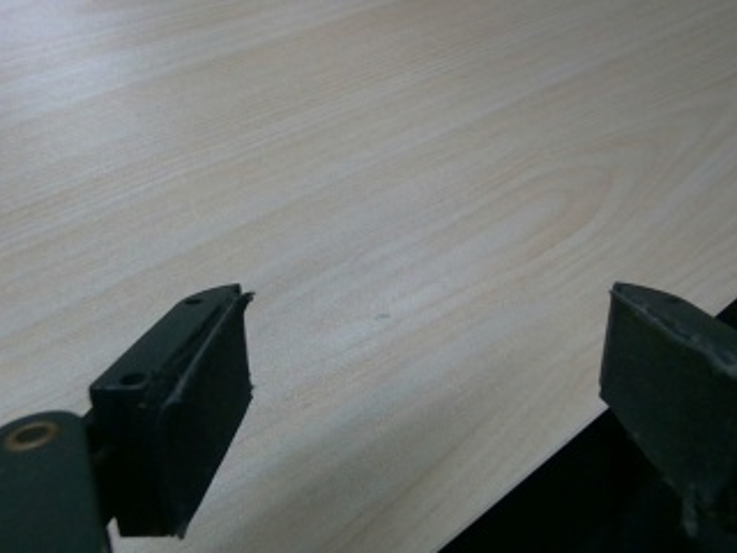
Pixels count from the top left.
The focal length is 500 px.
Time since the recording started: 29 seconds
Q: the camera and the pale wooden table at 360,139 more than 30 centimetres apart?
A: no
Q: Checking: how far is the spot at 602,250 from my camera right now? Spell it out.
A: seventeen centimetres
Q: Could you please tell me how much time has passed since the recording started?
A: 29 seconds
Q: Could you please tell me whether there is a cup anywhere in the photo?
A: No, there isn't.
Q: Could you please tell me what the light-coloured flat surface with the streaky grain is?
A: It is a tabletop with a wood-grain finish.
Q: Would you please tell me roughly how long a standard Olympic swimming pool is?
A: 50 metres
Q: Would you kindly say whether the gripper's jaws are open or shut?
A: They are open.
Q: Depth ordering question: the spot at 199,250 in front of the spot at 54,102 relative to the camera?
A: yes
